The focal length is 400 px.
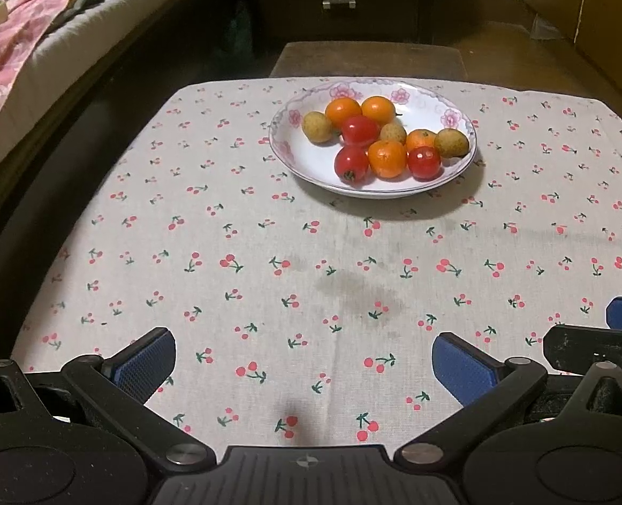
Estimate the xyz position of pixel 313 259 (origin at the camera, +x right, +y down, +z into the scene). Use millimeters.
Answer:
(2, 5, 295)

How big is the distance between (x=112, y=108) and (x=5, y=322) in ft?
0.969

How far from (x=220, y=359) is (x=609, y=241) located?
0.327m

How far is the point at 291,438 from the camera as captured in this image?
215mm

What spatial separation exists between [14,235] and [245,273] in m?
0.213

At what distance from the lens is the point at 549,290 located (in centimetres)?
25.9

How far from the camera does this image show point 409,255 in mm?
290

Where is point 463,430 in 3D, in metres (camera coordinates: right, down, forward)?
(0.028, 0.033, 0.065)

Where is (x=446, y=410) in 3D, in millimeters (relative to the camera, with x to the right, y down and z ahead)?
(81, 95, 217)

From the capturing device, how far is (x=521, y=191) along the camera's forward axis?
32.3 cm

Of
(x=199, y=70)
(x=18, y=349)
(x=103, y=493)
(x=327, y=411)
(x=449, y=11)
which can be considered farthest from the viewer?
(x=449, y=11)

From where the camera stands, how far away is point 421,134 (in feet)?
1.095

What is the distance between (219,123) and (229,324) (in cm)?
25.3

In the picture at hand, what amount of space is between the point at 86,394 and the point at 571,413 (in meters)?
0.101

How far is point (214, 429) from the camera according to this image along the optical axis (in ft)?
0.720

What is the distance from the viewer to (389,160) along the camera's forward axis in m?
0.317

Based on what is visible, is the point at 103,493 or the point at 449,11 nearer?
the point at 103,493

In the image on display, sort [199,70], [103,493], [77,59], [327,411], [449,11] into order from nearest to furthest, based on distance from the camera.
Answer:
1. [103,493]
2. [327,411]
3. [77,59]
4. [199,70]
5. [449,11]

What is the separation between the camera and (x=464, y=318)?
25.5cm

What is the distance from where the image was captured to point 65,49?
33.1cm

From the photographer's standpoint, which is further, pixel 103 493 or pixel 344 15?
pixel 344 15

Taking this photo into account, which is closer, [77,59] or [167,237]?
[167,237]

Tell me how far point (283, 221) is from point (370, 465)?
27.1 cm
